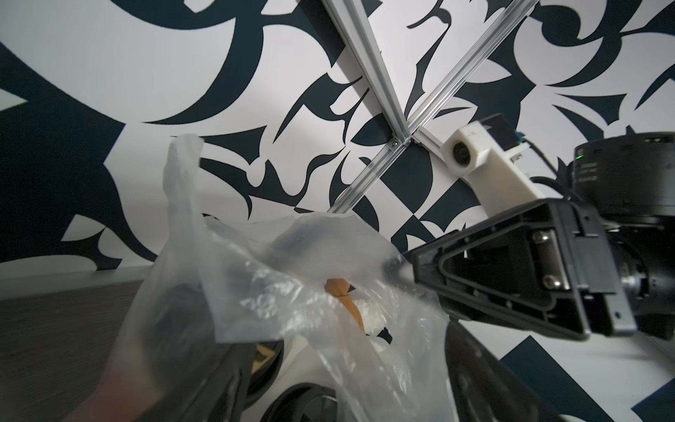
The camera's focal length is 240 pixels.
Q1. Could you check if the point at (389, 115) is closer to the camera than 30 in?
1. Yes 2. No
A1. 1

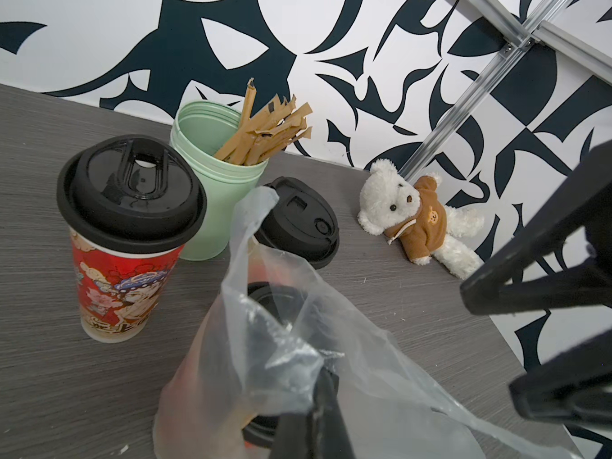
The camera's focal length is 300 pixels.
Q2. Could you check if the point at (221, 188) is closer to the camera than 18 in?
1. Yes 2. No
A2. 1

